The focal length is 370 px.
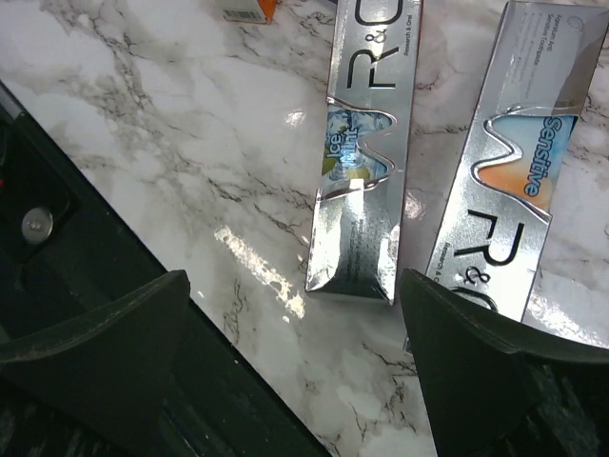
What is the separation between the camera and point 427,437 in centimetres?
20.7

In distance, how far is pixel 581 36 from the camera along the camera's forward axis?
175 millimetres

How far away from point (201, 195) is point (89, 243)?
0.097 metres

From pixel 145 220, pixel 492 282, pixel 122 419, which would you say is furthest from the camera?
pixel 145 220

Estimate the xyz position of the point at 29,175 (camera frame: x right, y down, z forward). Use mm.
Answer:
(-224, -44, 297)

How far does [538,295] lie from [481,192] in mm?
73

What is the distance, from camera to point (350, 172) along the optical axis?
0.195 meters

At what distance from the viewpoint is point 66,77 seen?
0.308m

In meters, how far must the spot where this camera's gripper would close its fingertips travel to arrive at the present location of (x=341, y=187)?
0.067

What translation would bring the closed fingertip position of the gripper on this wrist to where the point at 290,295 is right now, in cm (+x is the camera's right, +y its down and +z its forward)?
(-0.4, 2.1, 8.8)

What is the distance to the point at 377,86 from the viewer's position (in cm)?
19.8

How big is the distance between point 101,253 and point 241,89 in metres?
0.159

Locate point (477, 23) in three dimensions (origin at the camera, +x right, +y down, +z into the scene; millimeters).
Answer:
(106, -129, 230)

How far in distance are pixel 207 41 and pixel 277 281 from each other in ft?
0.612

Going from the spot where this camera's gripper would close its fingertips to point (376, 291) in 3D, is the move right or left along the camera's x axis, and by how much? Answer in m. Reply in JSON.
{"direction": "right", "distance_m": 0.040}

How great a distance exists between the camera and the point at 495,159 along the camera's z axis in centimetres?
17.9

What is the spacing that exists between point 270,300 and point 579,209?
185 mm

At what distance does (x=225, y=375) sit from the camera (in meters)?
0.240

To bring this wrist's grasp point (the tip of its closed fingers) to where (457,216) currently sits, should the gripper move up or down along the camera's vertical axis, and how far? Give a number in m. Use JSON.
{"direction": "up", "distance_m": 0.026}

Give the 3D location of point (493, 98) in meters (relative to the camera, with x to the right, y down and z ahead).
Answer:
(0.092, -0.065, 0.183)

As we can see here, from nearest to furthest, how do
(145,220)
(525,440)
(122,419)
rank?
1. (525,440)
2. (122,419)
3. (145,220)

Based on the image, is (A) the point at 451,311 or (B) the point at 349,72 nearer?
(A) the point at 451,311

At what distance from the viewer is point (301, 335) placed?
0.760 ft

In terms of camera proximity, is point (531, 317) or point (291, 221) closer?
point (531, 317)

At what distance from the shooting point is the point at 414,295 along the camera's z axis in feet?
0.425

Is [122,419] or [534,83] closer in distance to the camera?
[122,419]
